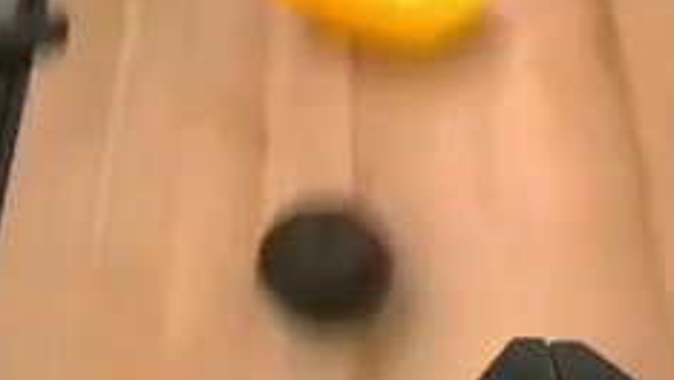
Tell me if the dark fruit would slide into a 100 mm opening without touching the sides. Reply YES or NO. YES
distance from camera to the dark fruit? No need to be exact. 378 mm
